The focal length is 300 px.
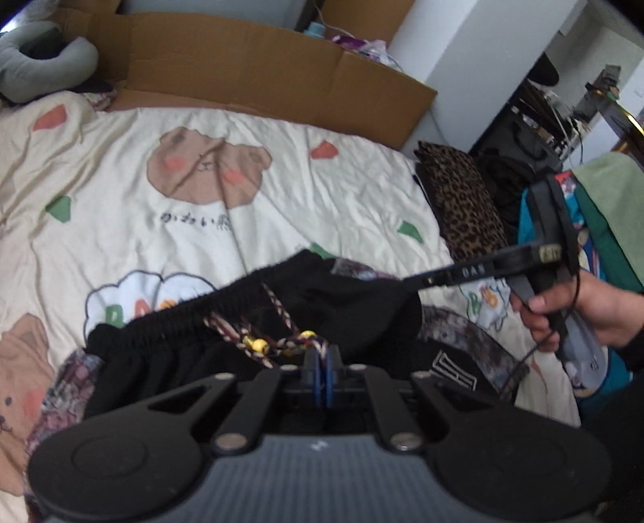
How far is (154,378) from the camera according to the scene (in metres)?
0.22

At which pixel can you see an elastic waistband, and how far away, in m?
[229,300], 0.281 m

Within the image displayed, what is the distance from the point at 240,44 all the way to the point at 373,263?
1.831ft

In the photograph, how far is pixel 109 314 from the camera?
26.1 cm

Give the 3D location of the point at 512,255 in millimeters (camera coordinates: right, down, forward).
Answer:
(171, -25, 219)

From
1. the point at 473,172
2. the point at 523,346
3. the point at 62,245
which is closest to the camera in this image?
the point at 62,245

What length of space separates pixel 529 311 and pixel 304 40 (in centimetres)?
64.1

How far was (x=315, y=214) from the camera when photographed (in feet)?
1.49

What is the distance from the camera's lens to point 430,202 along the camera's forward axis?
0.58 meters

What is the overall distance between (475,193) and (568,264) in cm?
42.8

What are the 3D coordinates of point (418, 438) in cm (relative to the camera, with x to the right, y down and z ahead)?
(2.3, 3.5, 5.8)

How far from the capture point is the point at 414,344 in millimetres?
349

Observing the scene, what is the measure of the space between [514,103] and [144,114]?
3.607ft

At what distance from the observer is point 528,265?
212 mm

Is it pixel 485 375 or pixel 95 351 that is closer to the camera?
pixel 95 351

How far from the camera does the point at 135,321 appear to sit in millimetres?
240

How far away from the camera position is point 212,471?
0.05 meters

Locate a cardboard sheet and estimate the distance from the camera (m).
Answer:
[250, 68], 0.533 m

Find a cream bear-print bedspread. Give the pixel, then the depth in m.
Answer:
[322, 193], 0.488 m

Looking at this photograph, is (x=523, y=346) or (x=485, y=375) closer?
(x=485, y=375)
